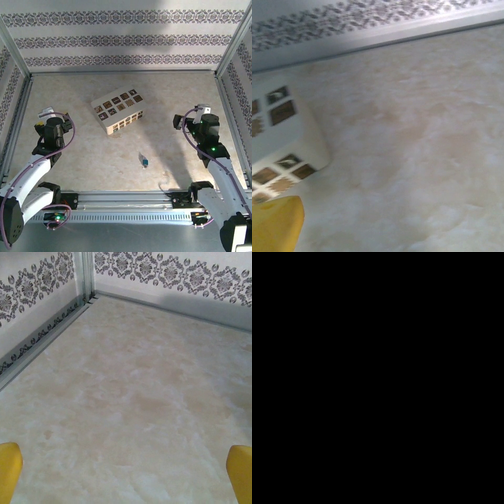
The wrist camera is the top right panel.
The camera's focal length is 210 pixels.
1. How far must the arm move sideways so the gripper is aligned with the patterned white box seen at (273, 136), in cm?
17.8 to the left
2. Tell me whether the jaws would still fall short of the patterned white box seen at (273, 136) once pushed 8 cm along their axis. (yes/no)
Yes.
